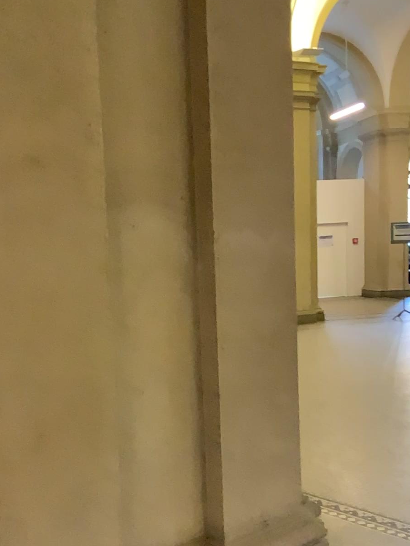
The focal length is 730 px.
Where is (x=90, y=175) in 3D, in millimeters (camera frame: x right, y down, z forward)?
(-412, -352, 2633)

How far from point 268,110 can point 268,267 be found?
2.23 feet

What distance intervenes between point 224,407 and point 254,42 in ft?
5.09

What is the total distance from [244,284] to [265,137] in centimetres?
64

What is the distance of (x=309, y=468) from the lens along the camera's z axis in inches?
192

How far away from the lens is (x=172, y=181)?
305 centimetres

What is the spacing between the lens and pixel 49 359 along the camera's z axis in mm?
2501

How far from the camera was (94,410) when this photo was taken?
8.73ft

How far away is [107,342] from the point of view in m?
2.76

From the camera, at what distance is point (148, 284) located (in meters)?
2.96

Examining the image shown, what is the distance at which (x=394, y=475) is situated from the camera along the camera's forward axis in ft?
15.5

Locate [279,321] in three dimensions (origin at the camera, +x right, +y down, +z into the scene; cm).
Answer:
(34, 23, 334)

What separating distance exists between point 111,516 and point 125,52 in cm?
181

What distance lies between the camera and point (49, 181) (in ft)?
8.21

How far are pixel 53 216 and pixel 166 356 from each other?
2.73 feet

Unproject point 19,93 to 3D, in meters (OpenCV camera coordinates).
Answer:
(-0.62, -0.60, 2.43)

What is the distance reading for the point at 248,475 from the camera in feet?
10.6
